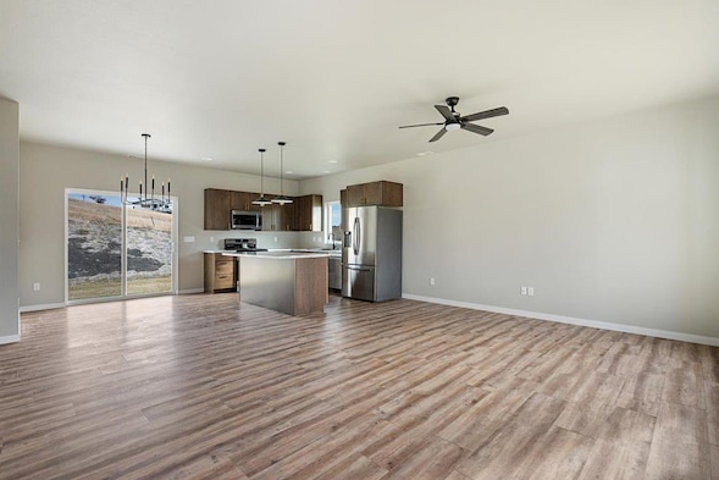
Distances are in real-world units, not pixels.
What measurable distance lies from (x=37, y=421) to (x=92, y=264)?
17.1 ft

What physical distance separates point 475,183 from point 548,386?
12.7ft

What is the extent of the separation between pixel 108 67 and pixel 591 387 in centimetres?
507

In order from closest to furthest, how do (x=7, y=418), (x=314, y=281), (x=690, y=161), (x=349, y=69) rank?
(x=7, y=418) < (x=349, y=69) < (x=690, y=161) < (x=314, y=281)

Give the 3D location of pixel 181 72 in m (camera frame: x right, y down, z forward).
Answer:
(-1.68, -1.58, 3.34)

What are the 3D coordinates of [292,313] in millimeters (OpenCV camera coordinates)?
(-1047, 1143, 5561)

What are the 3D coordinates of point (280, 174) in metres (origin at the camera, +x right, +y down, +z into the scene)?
(-1.96, -1.64, 8.79)

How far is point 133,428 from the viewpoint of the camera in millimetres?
2311

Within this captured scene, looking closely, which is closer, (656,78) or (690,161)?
(656,78)

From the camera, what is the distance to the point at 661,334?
4315 millimetres

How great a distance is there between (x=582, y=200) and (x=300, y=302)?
4.36 m

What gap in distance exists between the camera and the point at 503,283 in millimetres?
5753

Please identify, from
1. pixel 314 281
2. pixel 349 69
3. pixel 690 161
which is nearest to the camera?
pixel 349 69

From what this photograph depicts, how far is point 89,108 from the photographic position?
428cm

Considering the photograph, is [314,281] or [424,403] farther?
[314,281]

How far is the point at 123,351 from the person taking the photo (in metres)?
3.84

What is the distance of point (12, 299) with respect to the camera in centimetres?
418

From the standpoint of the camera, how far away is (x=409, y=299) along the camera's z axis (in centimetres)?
706

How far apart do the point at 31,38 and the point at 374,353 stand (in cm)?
401

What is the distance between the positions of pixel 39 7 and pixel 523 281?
240 inches

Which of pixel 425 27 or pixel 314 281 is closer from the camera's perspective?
pixel 425 27

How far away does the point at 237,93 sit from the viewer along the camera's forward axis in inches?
151

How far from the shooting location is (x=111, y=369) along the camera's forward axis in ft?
10.9
